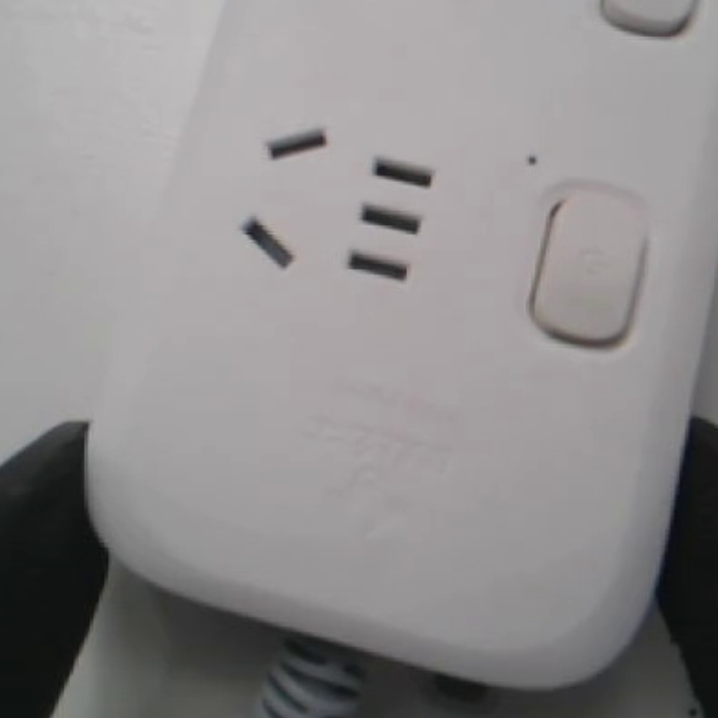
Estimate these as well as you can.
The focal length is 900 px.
From the end effector fingertips to the power strip it is 3 cm.
